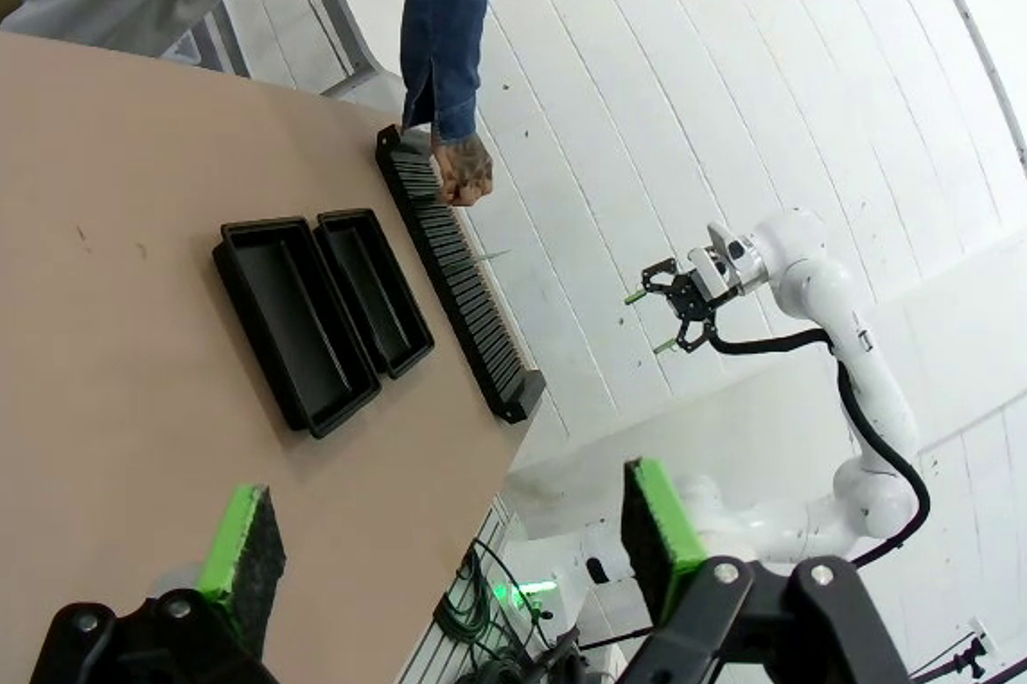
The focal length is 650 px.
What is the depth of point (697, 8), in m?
1.885
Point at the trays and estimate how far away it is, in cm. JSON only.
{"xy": [327, 311], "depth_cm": 62.1}
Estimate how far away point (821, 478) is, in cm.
192.8
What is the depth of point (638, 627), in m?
2.063
